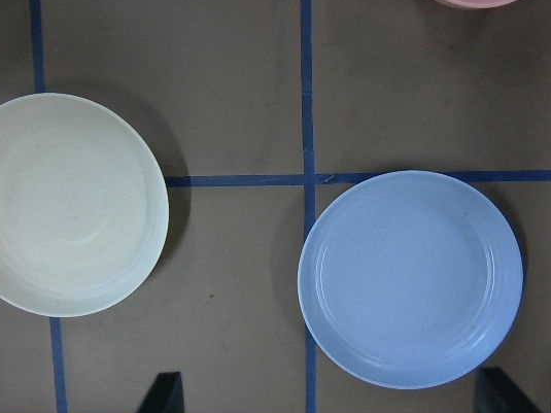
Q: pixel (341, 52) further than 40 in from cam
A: No
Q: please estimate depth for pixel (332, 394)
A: 18.4 in or so.
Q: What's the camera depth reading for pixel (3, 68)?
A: Roughly 17.7 in from the viewpoint.
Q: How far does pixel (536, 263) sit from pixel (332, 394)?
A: I'd say 9.2 in.
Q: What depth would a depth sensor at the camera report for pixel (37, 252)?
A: 18.1 in from the camera.
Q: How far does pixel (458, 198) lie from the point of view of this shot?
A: Roughly 16.7 in.
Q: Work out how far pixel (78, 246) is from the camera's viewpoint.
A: 18.0 in from the camera.
